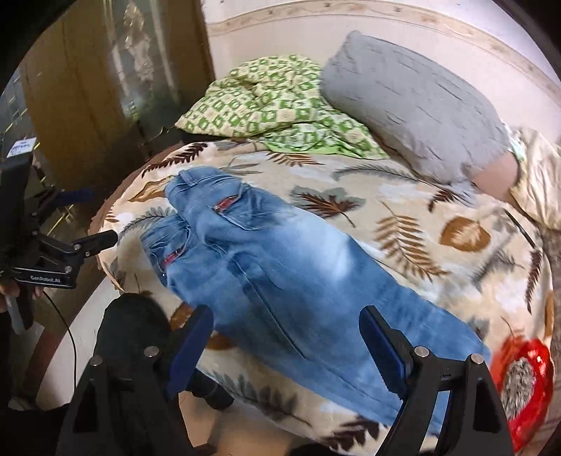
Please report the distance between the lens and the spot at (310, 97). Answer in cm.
About 50.8 centimetres from the camera.
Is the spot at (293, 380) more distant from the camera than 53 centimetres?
no
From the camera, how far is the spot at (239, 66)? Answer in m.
0.572 metres.
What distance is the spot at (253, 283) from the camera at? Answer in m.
0.281 metres.
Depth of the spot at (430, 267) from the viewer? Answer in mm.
Roughly 307 millimetres from the viewpoint.
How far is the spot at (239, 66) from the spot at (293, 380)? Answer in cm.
Looks like 91.0 centimetres.
